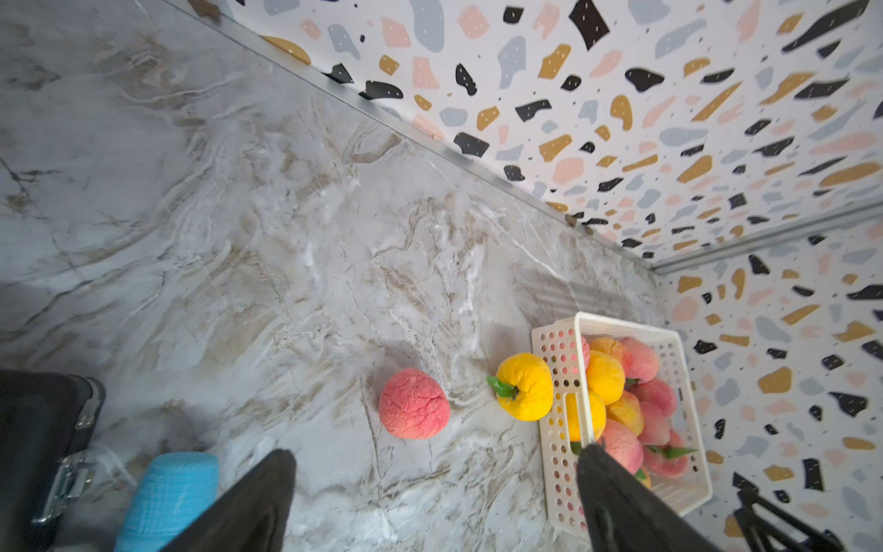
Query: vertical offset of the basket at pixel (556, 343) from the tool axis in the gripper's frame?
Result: Shift 6.3 inches down.
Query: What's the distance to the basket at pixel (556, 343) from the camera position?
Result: Maybe 16.2 inches.
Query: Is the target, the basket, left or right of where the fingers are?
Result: I'm going with right.
